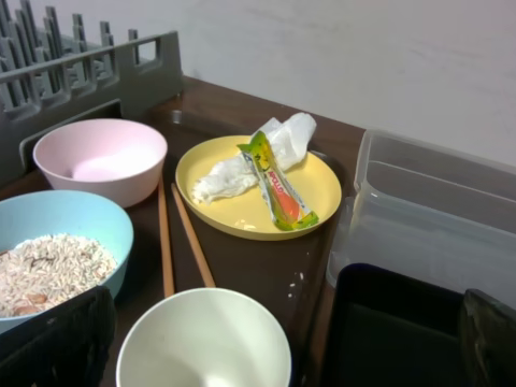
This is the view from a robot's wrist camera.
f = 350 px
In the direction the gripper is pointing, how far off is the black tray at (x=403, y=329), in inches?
~5.7 in
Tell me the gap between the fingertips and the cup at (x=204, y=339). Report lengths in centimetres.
~13.7 cm
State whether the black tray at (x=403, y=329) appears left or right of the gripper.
right
